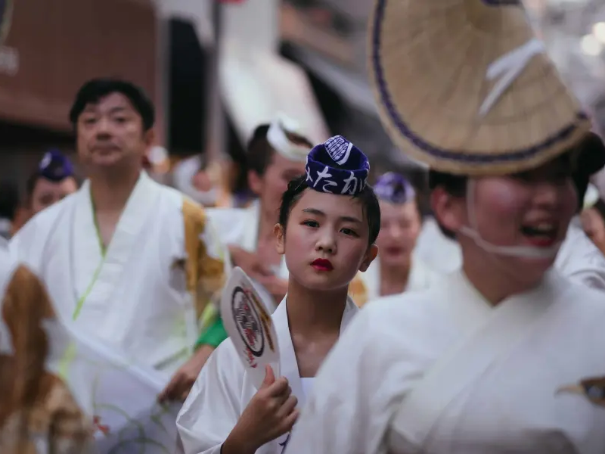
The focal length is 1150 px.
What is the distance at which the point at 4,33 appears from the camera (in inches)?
103

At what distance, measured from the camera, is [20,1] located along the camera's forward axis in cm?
1171

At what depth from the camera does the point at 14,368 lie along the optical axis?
254 cm

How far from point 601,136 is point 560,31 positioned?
1775cm

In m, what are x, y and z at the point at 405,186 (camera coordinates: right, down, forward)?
(0.54, -0.21, 6.06)

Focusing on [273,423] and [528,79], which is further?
[273,423]

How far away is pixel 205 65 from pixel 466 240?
14522mm

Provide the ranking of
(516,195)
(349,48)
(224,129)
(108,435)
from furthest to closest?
(349,48) > (224,129) > (108,435) > (516,195)

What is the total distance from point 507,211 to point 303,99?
59.4ft

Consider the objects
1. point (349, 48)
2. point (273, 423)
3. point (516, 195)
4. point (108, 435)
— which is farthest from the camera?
point (349, 48)

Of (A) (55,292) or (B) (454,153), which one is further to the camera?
(A) (55,292)

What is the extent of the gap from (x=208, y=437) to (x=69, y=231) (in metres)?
1.79

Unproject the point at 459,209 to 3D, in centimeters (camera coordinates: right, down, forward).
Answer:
(34, -4, 249)

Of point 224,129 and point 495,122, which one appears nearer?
point 495,122

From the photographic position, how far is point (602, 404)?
2325 millimetres

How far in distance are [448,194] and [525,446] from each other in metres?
0.57

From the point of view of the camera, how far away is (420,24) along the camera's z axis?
2433 millimetres

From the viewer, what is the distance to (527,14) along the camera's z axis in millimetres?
2520

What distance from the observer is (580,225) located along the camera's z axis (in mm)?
4530

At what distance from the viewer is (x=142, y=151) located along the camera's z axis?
4660 millimetres

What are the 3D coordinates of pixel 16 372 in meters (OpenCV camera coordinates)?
(-0.63, 0.32, 2.54)

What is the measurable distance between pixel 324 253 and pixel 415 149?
719 millimetres

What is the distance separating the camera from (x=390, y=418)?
2.40 metres
